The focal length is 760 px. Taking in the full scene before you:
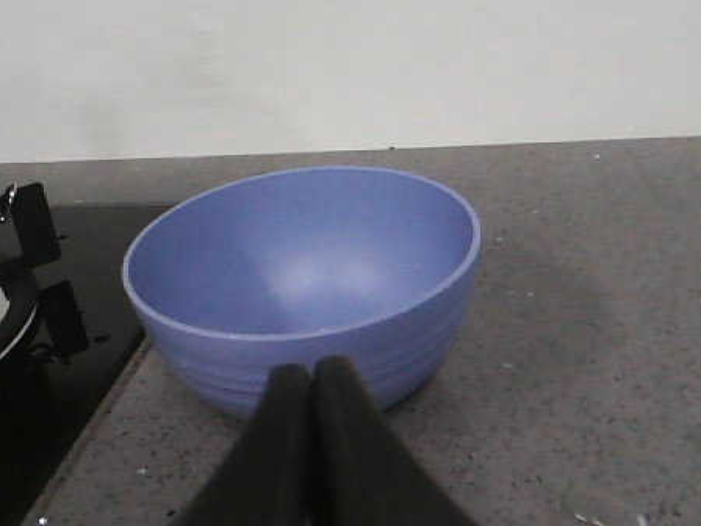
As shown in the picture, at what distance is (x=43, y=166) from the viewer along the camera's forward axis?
2.084 ft

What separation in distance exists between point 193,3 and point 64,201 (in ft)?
0.581

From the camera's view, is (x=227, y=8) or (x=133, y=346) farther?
(x=227, y=8)

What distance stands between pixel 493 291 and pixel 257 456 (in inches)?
13.10

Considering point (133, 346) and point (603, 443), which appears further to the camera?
point (133, 346)

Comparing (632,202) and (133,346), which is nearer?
(133,346)

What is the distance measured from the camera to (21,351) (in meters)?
0.390

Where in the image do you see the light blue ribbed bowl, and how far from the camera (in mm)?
(302, 282), 394 mm

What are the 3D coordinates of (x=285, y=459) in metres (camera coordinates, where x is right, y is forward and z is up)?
(-0.007, 0.085, -0.021)

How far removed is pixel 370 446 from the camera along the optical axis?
0.088m

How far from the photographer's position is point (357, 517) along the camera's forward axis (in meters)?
0.075

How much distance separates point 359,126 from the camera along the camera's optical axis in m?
0.598

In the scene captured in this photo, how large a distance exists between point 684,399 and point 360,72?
34.4 centimetres

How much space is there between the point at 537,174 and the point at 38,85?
0.402 metres

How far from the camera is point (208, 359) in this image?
26.2cm

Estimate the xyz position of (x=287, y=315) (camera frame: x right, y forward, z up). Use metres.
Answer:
(-0.032, 0.384, -0.026)

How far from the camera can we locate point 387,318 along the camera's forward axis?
0.872 feet

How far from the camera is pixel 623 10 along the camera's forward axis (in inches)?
20.86
